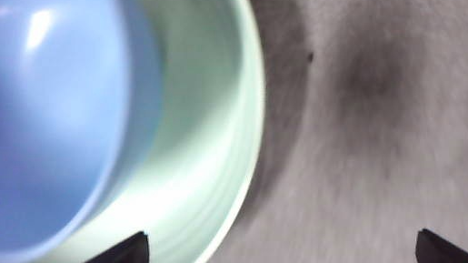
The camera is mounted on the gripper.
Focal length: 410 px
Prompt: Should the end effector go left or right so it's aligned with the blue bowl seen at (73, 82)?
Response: left

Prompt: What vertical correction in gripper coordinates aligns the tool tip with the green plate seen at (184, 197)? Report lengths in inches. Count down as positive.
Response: 0.8

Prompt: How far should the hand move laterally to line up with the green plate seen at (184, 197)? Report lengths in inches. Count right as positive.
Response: -1.8

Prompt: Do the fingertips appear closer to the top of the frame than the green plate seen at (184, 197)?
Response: no

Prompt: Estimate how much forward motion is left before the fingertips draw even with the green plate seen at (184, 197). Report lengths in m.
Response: 0.069

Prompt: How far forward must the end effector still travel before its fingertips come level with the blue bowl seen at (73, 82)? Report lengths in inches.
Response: 3.9

